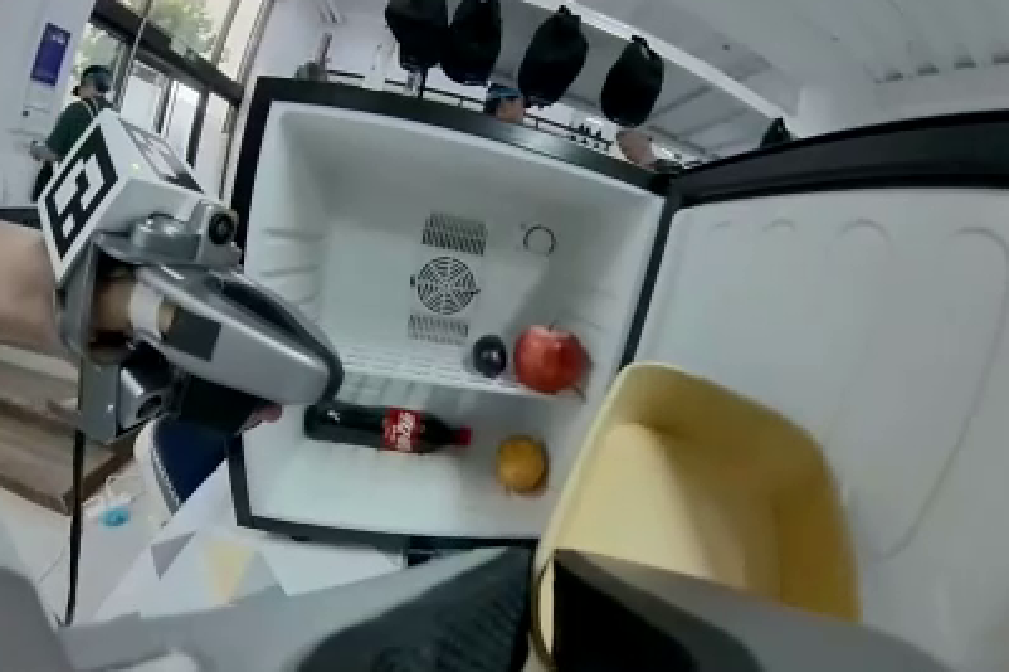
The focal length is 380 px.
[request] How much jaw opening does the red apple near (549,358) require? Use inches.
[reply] 3.1
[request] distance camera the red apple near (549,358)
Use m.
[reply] 0.414
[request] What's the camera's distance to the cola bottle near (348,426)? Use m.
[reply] 0.515
